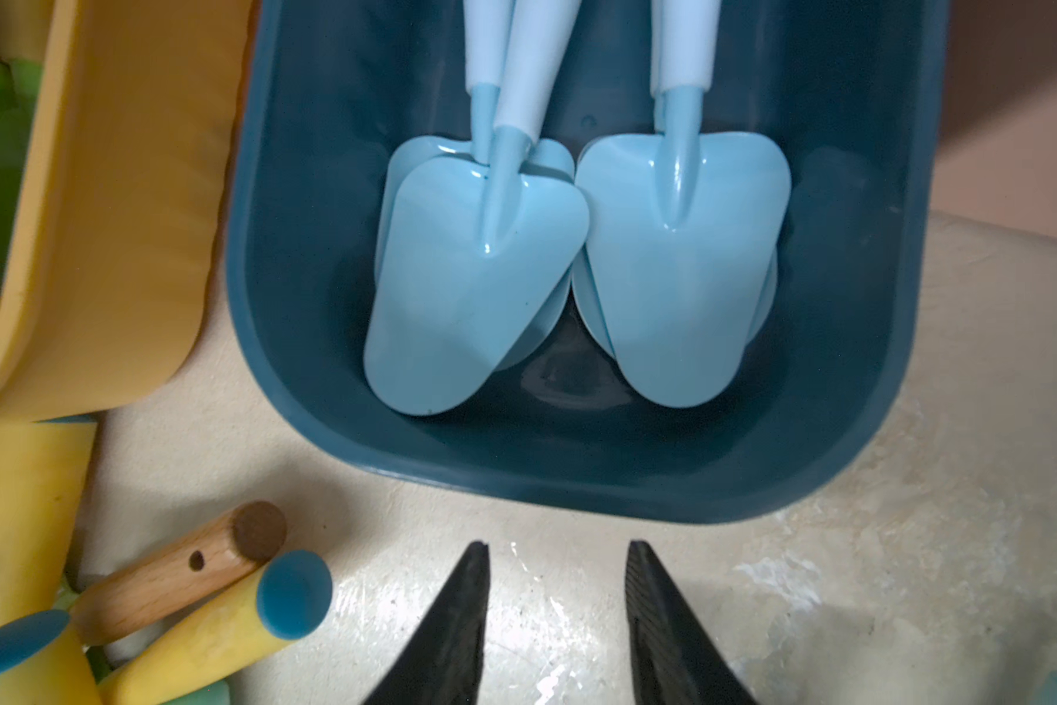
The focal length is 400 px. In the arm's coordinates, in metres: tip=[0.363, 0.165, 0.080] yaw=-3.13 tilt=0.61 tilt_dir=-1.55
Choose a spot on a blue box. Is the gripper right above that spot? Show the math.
Blue box: at (828, 69)
Going straight down, the gripper lands at: (561, 511)
Gap right in the image ≈ 0.085 m
Gap up in the image ≈ 0.137 m
Image right, in the arm's axes = (cos(yaw), sin(yaw)) = (cos(-3.13), sin(-3.13)) = (-1.000, -0.012)
Image up, in the arm's axes = (-sin(yaw), cos(yaw)) = (0.012, -1.000)
Move = gap right · image right + gap up · image up = 0.085 · (-1.000, -0.012) + 0.137 · (0.012, -1.000) = (-0.083, -0.138) m
Goal = tip + move = (0.363, 0.165) + (-0.083, -0.138) = (0.280, 0.027) m
Distance to move = √((-0.083)² + (-0.138)²) = 0.161 m
Lined up (within 0.02 m)? 0.161 ≥ 0.02, so no
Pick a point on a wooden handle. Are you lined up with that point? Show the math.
Wooden handle: at (232, 544)
Going straight down, the gripper lands at: (561, 511)
Gap right in the image ≈ -0.108 m
Gap up in the image ≈ -0.004 m
Image right, in the arm's axes = (cos(yaw), sin(yaw)) = (cos(-3.13), sin(-3.13)) = (-1.000, -0.012)
Image up, in the arm's axes = (-sin(yaw), cos(yaw)) = (0.012, -1.000)
Move = gap right · image right + gap up · image up = -0.108 · (-1.000, -0.012) + (-0.004) · (0.012, -1.000) = (0.108, 0.005) m
Goal = tip + move = (0.363, 0.165) + (0.108, 0.005) = (0.471, 0.170) m
Distance to move = √(0.108² + 0.005²) = 0.108 m
Lined up (within 0.02 m)? 0.108 ≥ 0.02, so no
